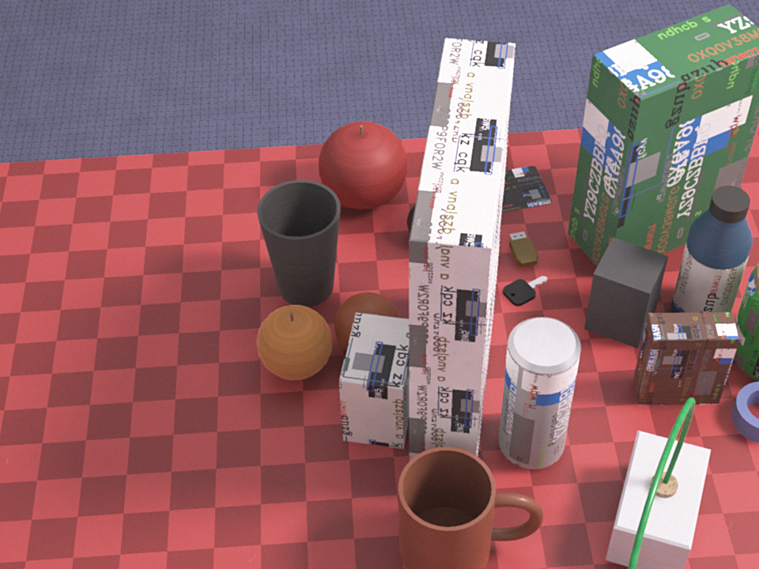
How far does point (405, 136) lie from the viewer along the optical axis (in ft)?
7.92

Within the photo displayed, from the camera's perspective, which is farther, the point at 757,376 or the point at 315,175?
the point at 315,175

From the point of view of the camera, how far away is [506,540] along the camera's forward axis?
0.91m

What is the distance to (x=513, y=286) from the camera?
1099mm

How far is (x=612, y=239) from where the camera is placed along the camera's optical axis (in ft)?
3.41

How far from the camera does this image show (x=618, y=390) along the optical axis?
102.6 cm

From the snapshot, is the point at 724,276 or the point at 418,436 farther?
the point at 724,276

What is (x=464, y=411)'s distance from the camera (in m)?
0.87

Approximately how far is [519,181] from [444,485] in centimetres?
37.6

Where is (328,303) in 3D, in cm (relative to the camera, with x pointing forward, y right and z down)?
(109.5, -4.6, 1.7)

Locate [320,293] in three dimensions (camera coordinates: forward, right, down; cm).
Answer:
(108.2, -5.2, 0.8)

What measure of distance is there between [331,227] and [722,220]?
0.32 metres

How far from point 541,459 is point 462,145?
0.29 metres

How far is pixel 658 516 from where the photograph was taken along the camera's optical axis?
88.8 cm

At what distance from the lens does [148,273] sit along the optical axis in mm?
1123

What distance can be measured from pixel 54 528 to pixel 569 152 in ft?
1.99
